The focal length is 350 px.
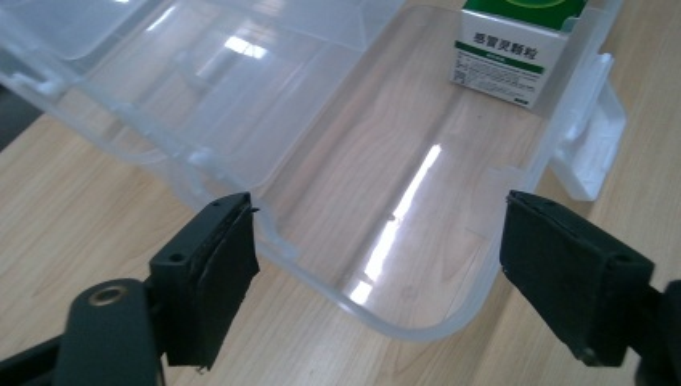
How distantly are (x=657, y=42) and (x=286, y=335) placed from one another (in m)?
0.399

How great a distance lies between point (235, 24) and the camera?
414 millimetres

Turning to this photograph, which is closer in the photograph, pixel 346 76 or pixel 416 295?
pixel 416 295

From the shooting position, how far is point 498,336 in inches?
8.99

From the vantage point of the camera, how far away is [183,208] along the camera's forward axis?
0.316 m

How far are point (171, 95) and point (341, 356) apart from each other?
1.056ft

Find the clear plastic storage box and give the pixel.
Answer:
[418, 322]

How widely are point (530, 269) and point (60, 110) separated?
1.640ft

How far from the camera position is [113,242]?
0.314 metres

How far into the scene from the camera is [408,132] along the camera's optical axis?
0.309 meters

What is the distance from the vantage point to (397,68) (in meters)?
0.344

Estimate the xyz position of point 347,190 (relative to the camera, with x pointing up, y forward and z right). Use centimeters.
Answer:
(0.2, 29.6, 0.6)

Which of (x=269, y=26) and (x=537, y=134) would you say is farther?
(x=269, y=26)

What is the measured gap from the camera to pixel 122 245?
1.019 feet

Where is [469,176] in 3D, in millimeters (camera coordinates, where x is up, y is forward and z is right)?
(14, 282, 104)

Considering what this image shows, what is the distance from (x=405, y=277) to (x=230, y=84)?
0.271 meters

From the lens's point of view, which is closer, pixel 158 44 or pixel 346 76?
pixel 346 76

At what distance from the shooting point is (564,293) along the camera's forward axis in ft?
0.244
